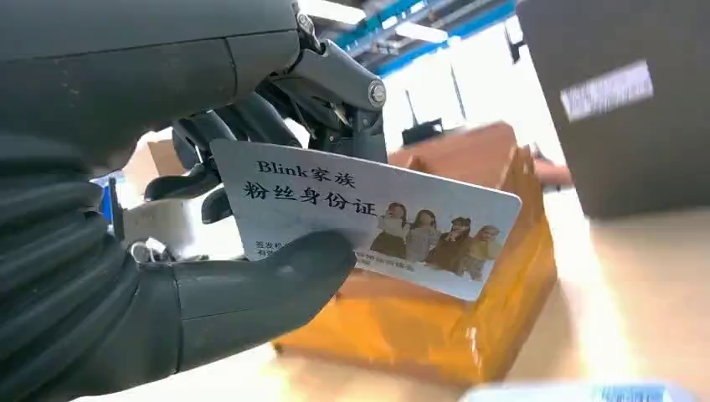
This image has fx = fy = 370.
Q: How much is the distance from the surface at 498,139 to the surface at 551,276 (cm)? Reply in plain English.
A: The straight-line distance between the surface at 498,139 and the surface at 551,276 is 12.4 centimeters.
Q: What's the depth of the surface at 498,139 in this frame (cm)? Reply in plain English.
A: The depth of the surface at 498,139 is 31.5 centimeters.
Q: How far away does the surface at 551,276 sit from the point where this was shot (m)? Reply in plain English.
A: In this image, the depth of the surface at 551,276 is roughly 0.302 meters.
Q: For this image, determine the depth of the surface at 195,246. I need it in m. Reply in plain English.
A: Relative to the camera, the surface at 195,246 sits at a depth of 1.380 meters.
